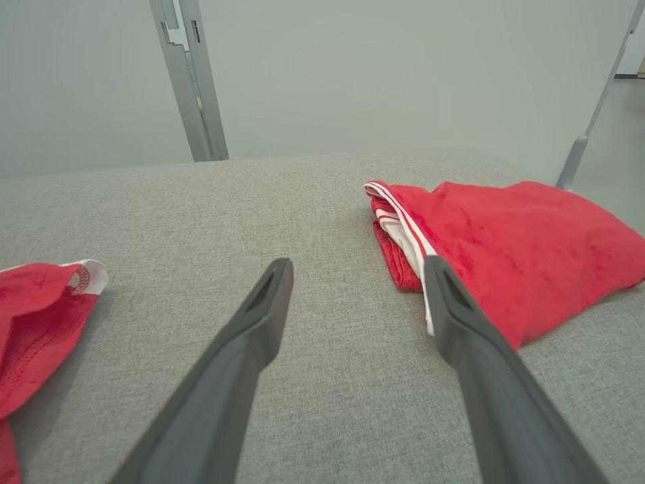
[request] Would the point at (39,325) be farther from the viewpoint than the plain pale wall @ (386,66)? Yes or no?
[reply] No.
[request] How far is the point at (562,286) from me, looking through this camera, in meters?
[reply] The point at (562,286) sits about 0.204 m away.
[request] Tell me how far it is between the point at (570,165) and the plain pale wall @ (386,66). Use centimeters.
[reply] Looks like 62.2 cm.
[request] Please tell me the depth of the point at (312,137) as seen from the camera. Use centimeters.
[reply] Looks like 74.0 cm.
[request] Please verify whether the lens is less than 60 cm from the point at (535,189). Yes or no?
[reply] Yes.
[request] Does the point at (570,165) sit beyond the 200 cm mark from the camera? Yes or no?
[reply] No.
